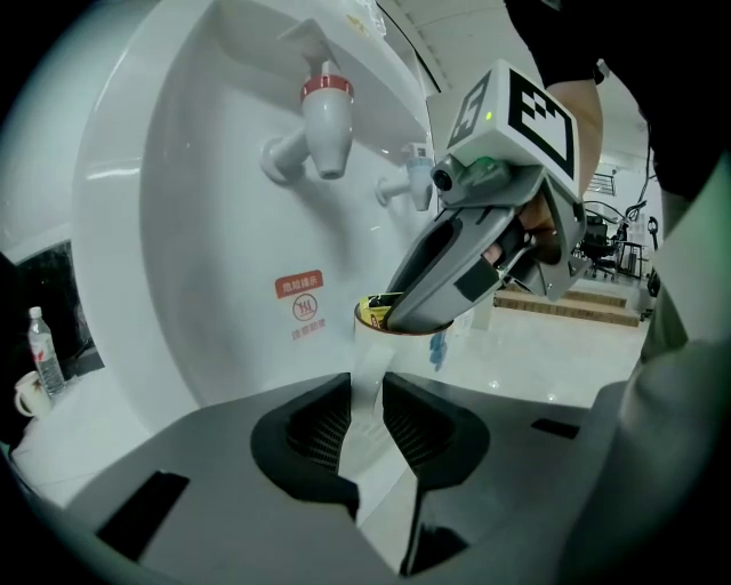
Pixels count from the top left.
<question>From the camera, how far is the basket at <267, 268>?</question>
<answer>No basket visible</answer>
<question>Give the pixel coordinates of a red label.</question>
<answer><299, 283></answer>
<question>From the camera's point of view, is the point at <499, 302> or the point at <302, 290> farther away?</question>
<answer>The point at <499, 302></answer>
<question>Checking: how far is the point at <330, 240> from the point at <241, 149>?</question>
<answer>About 3.4 in</answer>
